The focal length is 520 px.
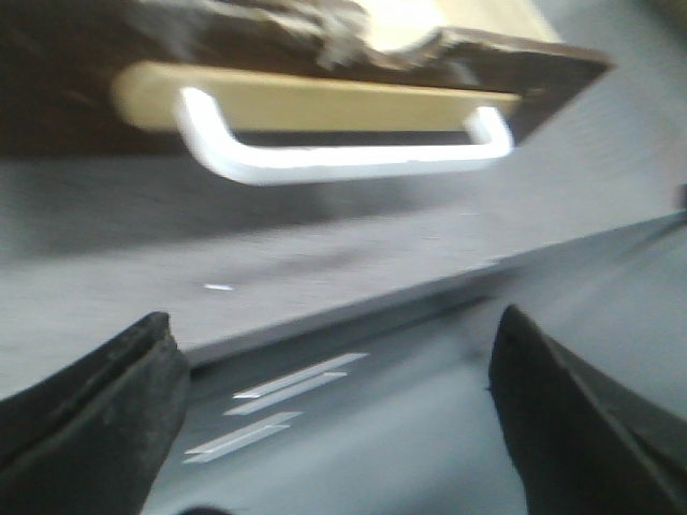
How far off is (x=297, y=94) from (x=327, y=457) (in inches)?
34.80

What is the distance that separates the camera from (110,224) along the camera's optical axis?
0.304m

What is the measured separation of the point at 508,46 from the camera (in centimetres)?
23.9

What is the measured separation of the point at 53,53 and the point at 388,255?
0.908 ft

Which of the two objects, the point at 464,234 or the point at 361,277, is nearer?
the point at 361,277

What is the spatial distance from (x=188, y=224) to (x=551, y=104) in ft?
0.745

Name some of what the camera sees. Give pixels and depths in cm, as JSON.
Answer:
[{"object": "white handle", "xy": [345, 162], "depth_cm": 20.1}, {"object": "drawer", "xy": [321, 103], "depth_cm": 20.7}]

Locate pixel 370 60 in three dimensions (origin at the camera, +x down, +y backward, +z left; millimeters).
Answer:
(-67, -204, -10)

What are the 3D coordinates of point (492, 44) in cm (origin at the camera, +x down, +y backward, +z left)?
(-8.3, -23.2, -6.5)

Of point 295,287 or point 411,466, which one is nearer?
point 295,287

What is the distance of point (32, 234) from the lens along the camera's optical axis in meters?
0.281

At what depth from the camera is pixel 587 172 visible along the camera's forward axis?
1.986 ft

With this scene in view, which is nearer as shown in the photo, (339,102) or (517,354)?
(517,354)

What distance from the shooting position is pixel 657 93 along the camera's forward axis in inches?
33.81

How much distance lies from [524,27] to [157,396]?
0.316m

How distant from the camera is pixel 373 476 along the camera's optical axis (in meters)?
0.968

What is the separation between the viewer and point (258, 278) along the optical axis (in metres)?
0.330

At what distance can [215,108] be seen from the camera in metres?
0.185
